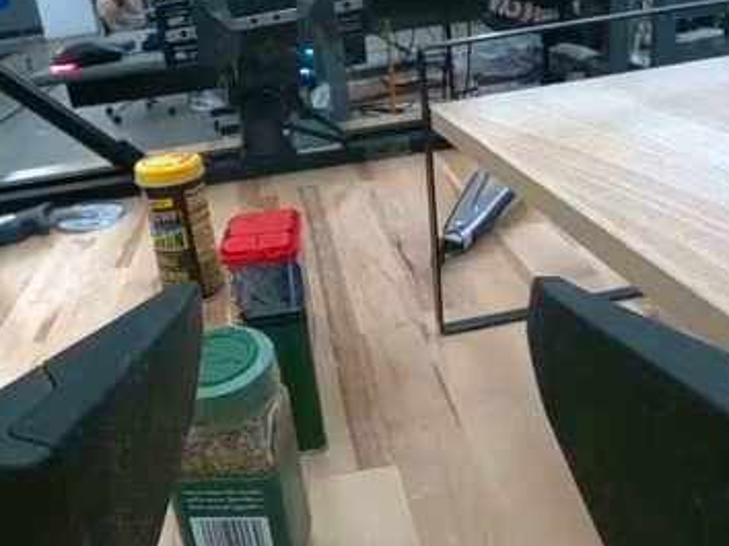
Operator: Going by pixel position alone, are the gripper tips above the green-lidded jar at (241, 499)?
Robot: Yes.
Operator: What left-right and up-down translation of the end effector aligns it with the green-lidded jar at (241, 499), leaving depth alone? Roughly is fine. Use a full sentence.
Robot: Aiming the tool tip at the green-lidded jar at (241, 499) without moving forward requires 34 millimeters left and 128 millimeters down.
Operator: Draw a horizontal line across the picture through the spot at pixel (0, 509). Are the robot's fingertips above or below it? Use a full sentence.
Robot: In the picture, the robot's fingertips are above the spot at pixel (0, 509).
